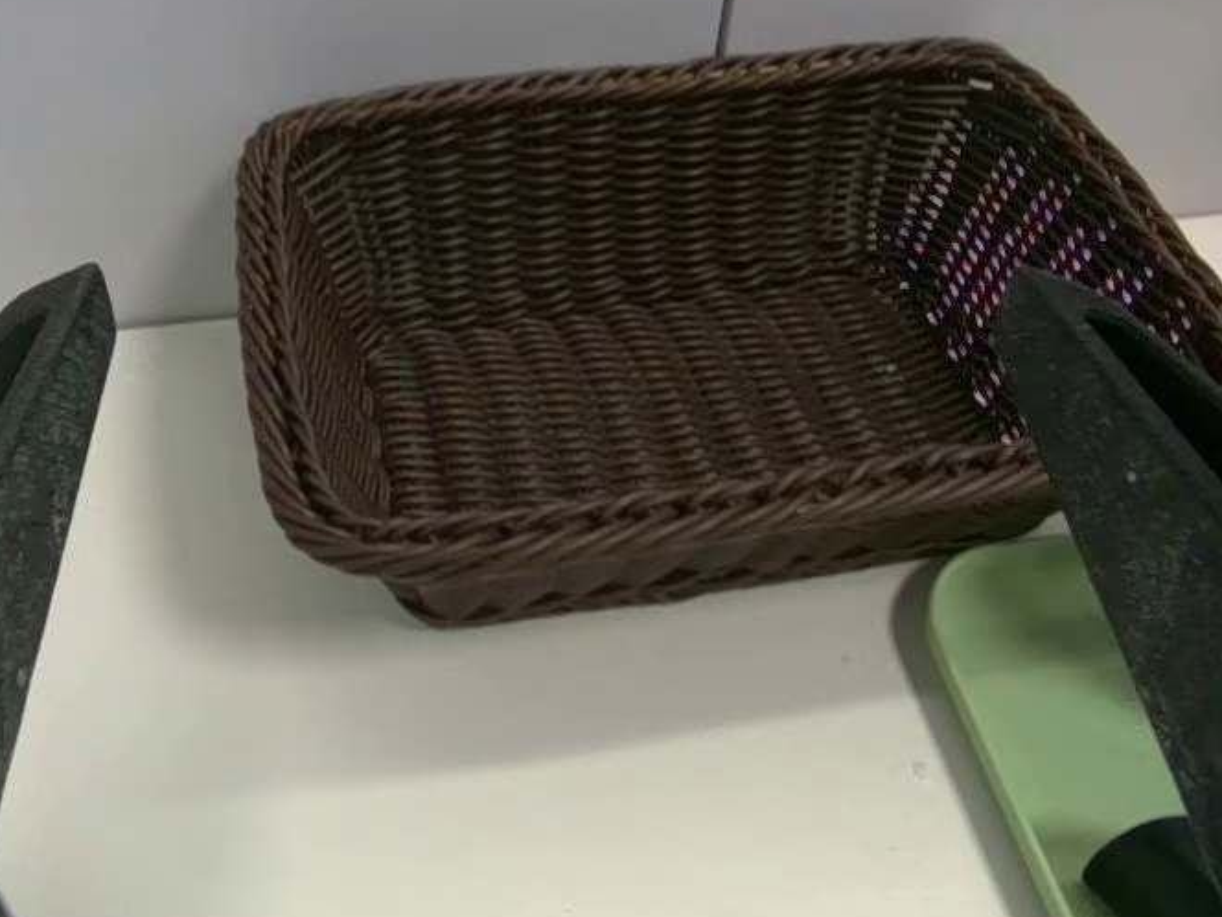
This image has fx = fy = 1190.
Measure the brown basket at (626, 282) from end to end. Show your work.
Actual size ≈ 29.8 cm
Endpoints: (247, 379), (1203, 263)
Size in the image = √((1203 − 247)² + (379 − 263)²) = 963 px
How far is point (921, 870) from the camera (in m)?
0.34
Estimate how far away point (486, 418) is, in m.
0.45
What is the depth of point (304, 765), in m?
0.37
